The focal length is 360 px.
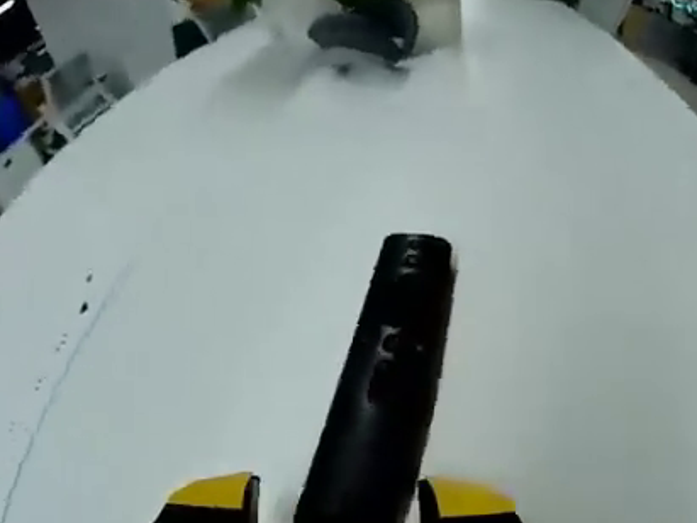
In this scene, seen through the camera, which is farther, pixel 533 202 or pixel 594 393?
pixel 533 202

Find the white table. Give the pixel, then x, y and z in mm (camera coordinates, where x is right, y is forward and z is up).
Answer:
(631, 372), at (141, 130, -50)

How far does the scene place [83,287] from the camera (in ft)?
0.79

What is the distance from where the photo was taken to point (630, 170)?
0.738 ft

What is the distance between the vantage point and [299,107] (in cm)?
36.5

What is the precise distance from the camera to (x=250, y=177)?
0.935ft

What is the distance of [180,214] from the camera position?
272 mm

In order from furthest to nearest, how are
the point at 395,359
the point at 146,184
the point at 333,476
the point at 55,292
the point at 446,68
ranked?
the point at 446,68, the point at 146,184, the point at 55,292, the point at 395,359, the point at 333,476

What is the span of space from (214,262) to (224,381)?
0.288 feet

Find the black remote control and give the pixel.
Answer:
(384, 389)

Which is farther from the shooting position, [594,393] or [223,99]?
[223,99]

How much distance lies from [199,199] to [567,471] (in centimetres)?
30.8

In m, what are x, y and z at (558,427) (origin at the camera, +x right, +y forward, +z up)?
(0.092, 0.124, -0.069)

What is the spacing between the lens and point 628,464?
0.10 m

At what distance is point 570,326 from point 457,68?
360 millimetres

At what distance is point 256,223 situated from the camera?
0.798ft

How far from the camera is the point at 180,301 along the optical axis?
8.23 inches

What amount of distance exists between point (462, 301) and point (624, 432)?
107 mm

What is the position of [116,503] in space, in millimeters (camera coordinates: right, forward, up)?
(-122, 125, -122)
